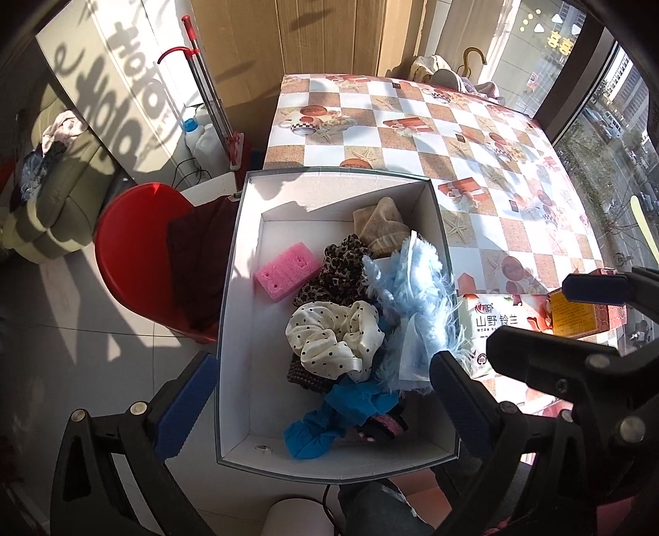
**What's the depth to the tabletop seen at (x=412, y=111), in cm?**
~43.0 centimeters

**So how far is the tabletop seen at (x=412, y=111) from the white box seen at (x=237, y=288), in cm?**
~50.1 centimeters

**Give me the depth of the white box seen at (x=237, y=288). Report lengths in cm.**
~23.3 centimeters

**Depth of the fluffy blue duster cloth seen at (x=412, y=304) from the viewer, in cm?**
~19.7 centimeters

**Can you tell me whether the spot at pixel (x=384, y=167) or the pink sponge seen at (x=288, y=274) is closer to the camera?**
the pink sponge seen at (x=288, y=274)

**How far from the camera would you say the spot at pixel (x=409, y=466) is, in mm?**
~159 millimeters

